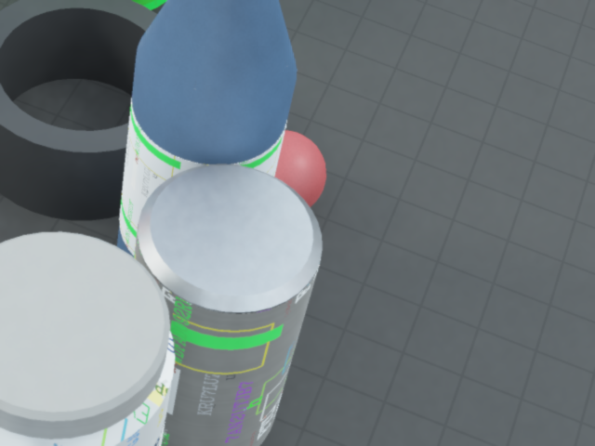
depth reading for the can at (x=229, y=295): 19.0 in
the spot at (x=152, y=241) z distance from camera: 19.4 in
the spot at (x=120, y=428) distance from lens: 17.4 in
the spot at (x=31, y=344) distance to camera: 17.2 in
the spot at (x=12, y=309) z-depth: 17.4 in
